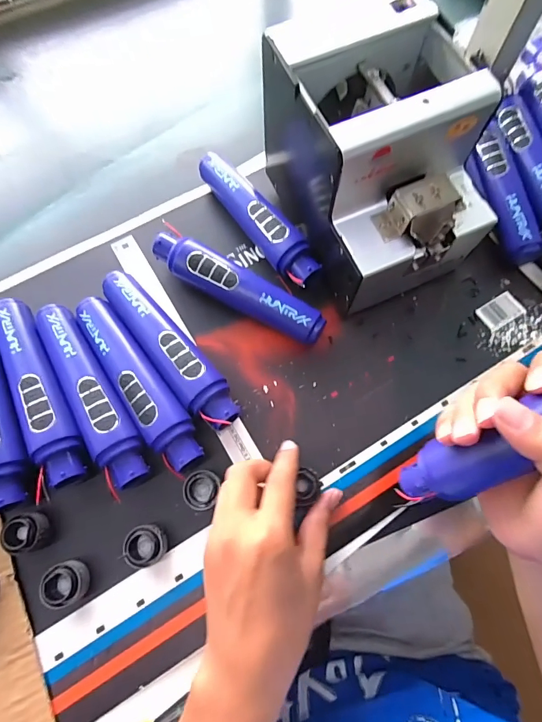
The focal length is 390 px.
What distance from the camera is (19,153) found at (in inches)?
18.02

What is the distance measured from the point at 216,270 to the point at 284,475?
18.5 centimetres

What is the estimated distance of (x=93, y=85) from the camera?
1.661ft

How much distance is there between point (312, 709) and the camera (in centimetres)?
34.9

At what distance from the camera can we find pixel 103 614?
0.299 meters

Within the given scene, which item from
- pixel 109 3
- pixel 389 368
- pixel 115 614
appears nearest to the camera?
pixel 115 614

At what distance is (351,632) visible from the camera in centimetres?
39.2

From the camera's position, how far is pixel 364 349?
364 millimetres

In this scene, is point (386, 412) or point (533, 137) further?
point (533, 137)

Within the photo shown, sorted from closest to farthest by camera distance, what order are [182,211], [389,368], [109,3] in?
[389,368], [182,211], [109,3]

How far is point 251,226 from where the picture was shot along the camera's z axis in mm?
376

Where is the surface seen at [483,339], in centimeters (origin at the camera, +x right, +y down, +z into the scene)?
(19.6, -1.9, 36.3)

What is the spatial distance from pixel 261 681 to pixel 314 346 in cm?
24.8

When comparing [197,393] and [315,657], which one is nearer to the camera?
[197,393]

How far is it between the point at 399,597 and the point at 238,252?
1.272ft

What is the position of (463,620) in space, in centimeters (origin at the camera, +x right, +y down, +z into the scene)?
(20.3, 27.4, 41.6)

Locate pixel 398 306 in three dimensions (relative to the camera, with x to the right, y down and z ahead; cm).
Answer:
(12.2, -5.2, 37.7)

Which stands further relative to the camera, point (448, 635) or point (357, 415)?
point (448, 635)

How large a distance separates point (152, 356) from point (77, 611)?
20.4 cm

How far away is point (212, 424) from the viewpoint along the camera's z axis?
315 mm

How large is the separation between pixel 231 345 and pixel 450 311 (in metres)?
0.210

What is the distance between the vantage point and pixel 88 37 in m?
0.517

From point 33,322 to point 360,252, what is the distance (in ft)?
0.948
